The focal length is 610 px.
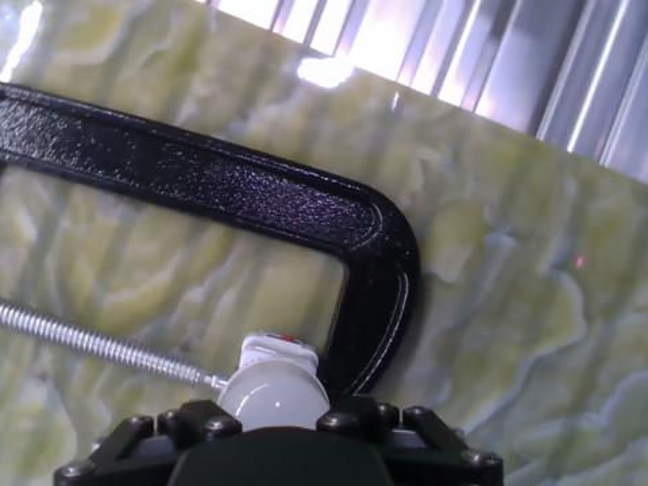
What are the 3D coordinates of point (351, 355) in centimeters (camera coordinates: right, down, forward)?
(1.5, 6.1, 33.0)

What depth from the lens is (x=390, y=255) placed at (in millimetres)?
334

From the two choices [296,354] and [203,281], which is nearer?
[296,354]

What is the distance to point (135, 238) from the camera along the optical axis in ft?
1.108

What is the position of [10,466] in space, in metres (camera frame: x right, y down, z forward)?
(-0.175, 0.124, 0.334)

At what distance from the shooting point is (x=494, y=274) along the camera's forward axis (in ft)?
1.146

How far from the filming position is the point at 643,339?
0.354 m

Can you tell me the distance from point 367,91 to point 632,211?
163 mm

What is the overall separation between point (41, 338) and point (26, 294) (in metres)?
0.031

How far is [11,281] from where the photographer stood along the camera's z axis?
0.333 metres

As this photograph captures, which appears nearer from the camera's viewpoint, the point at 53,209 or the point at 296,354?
the point at 296,354

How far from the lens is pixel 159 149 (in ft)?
1.070

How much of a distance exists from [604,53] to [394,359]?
0.690 feet

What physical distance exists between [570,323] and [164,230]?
23.4cm

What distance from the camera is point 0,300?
1.047ft

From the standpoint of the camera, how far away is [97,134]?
0.325 metres

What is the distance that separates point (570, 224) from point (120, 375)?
0.872 feet

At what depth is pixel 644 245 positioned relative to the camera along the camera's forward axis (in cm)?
35.4

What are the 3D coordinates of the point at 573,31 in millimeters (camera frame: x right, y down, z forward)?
(141, -120, 355)

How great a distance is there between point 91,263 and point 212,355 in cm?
8.5

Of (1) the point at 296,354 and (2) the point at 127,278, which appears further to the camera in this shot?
(2) the point at 127,278
